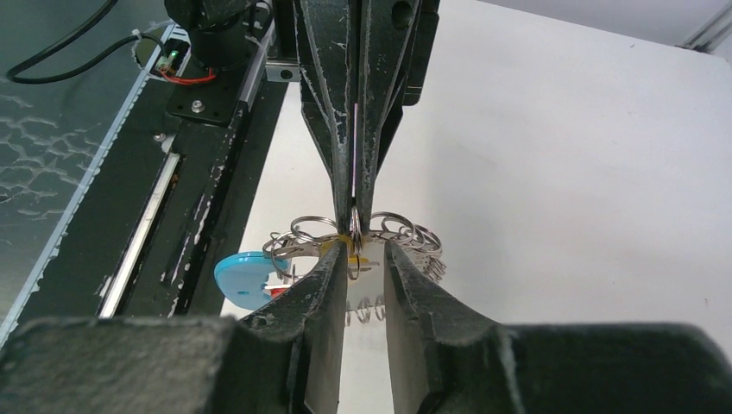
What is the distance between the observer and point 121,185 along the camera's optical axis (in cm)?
37.1

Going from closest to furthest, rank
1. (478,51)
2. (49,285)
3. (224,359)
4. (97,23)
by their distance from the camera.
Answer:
1. (224,359)
2. (49,285)
3. (97,23)
4. (478,51)

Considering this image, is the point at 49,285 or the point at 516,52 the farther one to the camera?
the point at 516,52

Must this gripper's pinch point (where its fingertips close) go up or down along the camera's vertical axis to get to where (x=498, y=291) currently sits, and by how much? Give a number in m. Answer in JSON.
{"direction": "down", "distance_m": 0.072}

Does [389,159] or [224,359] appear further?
[389,159]

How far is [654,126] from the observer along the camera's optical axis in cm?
53.5

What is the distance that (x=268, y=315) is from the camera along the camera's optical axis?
3.08 inches

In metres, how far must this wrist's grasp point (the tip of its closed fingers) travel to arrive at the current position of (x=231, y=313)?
0.244

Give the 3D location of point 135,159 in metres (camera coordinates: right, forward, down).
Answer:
(-0.245, 0.385, -0.051)

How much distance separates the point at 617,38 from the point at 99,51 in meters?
0.761

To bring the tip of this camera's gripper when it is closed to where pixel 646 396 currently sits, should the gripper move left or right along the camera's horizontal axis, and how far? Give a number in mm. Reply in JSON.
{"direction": "right", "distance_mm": 25}

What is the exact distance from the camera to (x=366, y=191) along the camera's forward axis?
0.145m

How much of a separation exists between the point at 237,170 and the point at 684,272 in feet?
1.751

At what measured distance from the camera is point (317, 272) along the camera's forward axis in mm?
108

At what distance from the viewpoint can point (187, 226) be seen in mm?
367

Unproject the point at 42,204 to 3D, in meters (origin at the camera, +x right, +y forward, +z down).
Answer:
(-0.312, 0.351, -0.002)

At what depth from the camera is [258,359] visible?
0.123 ft

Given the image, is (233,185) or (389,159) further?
(389,159)

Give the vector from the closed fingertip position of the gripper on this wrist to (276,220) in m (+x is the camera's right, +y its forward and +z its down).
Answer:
(-0.095, 0.237, -0.004)

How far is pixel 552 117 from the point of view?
510 millimetres

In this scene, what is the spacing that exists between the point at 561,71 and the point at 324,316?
0.606 metres

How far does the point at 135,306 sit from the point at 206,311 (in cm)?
6.0

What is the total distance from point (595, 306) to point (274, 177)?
37.7cm

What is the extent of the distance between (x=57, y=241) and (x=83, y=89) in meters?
0.182

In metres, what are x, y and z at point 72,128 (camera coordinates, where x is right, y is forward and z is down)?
(-0.315, 0.389, -0.084)

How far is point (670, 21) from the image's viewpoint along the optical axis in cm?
64.7

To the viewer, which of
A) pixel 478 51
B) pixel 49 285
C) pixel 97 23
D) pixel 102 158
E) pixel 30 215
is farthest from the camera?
pixel 478 51
